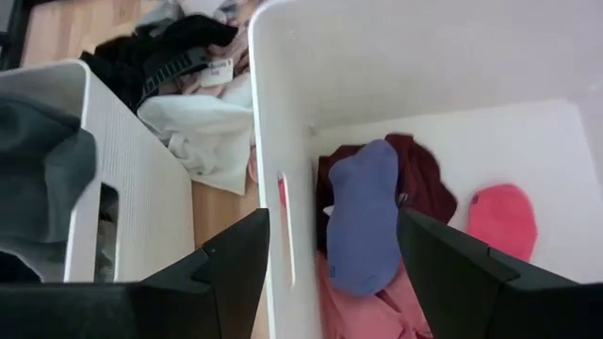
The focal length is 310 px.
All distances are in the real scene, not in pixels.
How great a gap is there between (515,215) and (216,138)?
14.75 inches

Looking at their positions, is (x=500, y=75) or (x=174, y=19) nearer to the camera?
(x=500, y=75)

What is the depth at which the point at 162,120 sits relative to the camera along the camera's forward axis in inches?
16.05

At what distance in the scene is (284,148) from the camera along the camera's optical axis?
236mm

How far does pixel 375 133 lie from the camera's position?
39.2 centimetres

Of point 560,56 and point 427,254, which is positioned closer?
point 427,254

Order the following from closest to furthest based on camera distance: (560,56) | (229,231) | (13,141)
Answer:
1. (229,231)
2. (13,141)
3. (560,56)

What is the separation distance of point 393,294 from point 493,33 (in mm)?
241

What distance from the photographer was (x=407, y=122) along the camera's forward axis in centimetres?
38.9

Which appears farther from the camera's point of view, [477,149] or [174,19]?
[174,19]

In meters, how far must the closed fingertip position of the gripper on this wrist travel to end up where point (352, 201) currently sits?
0.200

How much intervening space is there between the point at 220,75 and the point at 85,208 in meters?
0.266

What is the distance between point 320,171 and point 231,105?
14.2 cm

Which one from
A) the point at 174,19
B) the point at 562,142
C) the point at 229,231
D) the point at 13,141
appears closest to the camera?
the point at 229,231

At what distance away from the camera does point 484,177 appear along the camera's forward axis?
0.360 meters

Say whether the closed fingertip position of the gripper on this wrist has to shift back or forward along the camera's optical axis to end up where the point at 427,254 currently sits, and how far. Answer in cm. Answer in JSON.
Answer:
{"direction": "back", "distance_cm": 2.8}

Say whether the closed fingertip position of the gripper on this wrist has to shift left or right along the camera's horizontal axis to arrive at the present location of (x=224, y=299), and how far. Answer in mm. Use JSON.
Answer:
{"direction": "left", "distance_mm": 27}

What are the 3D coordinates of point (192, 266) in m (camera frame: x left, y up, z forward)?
(0.024, -0.020, 0.065)

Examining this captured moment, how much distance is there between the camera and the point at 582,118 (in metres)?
0.356

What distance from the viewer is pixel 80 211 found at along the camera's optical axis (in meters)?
0.207

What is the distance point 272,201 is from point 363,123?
0.241 metres

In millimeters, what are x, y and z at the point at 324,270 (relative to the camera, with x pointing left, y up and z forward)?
(-21, -100, 311)

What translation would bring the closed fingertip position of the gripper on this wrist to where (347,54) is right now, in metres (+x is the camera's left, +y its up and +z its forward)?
(-0.026, 0.119, 0.149)

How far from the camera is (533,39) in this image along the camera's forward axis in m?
0.253

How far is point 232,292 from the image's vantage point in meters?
0.068

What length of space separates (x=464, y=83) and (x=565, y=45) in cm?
8.3

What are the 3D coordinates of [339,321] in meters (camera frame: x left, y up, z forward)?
(-0.032, -0.137, 0.278)
